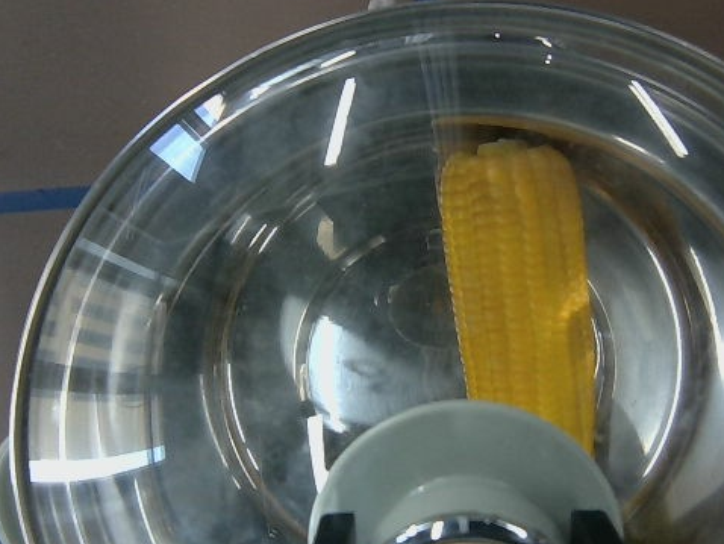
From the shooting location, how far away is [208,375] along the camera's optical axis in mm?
273

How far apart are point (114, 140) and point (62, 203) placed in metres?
0.04

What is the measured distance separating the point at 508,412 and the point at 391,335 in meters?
0.14

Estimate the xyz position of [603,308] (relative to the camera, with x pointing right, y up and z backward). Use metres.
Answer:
(0.099, -0.015, -0.279)

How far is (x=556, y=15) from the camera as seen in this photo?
7.06 inches

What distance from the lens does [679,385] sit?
10.46 inches

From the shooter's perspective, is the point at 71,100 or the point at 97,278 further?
the point at 71,100

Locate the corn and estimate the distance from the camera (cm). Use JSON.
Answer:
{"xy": [518, 293], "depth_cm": 23.2}

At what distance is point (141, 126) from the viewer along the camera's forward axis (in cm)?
33.1

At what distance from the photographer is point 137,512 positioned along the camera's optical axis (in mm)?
227

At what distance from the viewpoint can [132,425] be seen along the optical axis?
22.9cm

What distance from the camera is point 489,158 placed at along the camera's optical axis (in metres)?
0.23

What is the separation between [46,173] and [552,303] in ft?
0.80

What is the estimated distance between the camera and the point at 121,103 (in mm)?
330

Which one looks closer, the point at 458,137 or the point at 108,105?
the point at 458,137

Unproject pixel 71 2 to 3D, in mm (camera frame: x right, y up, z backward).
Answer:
(-129, 120, -324)

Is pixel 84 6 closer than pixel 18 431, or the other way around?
pixel 18 431

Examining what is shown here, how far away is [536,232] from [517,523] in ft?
0.38
